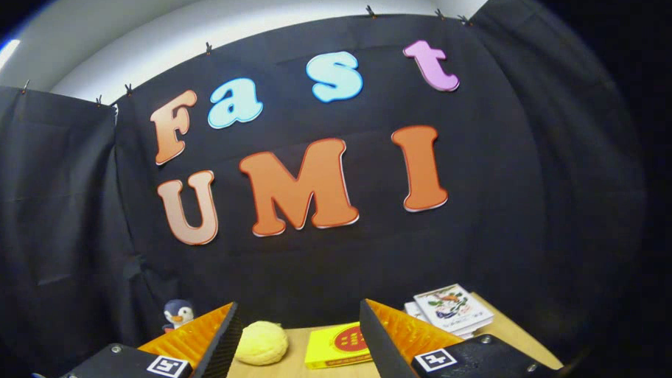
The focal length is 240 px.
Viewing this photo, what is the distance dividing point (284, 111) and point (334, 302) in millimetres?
754

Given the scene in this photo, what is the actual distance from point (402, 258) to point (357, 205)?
9.55 inches

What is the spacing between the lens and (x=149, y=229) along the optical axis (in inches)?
31.44

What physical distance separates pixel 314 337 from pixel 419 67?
104.5cm

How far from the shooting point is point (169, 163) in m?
0.80

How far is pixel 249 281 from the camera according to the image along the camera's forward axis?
0.75 meters

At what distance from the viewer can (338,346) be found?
47.9cm

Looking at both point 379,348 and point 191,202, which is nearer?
point 379,348

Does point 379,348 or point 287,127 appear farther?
point 287,127

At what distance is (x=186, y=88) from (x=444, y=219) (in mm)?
1151

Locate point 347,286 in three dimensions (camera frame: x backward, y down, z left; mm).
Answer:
(-727, 359, -47)

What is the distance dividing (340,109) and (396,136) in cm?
20.5

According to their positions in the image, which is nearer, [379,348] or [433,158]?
[379,348]

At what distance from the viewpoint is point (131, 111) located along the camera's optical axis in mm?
824

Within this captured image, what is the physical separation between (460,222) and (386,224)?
0.26 m

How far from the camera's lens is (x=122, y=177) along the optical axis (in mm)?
795

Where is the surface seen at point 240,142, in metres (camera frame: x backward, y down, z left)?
(-0.773, -0.189, 0.322)

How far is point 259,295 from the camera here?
74.6 centimetres

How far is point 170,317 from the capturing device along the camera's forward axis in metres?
0.49

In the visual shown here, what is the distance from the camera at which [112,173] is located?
2.549ft

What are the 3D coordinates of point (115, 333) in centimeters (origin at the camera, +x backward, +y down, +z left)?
(-52.4, 73.4, 95.0)
